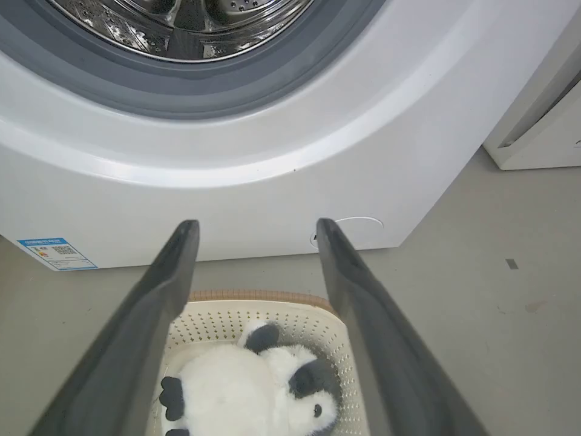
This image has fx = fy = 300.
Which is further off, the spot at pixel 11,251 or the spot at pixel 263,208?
the spot at pixel 11,251
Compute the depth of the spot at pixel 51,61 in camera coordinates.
21.8 cm
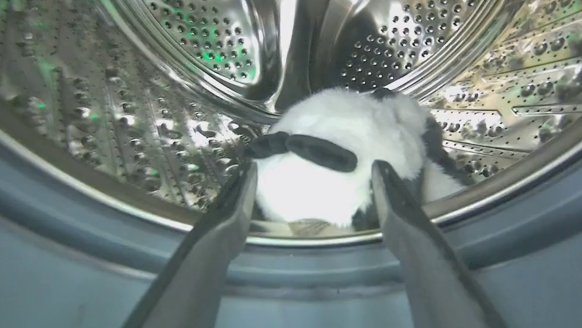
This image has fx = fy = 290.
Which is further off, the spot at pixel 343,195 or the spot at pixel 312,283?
the spot at pixel 343,195
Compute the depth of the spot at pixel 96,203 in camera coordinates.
17.6 cm
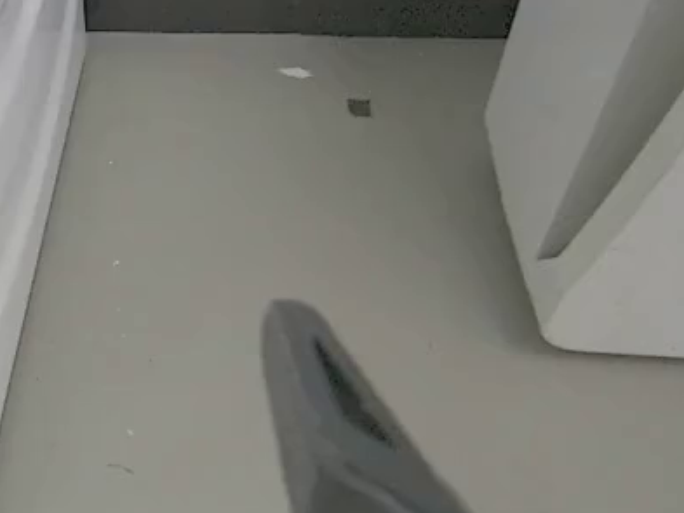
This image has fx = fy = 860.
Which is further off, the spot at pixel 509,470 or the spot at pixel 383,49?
the spot at pixel 383,49
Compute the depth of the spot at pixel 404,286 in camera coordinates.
58.1 cm
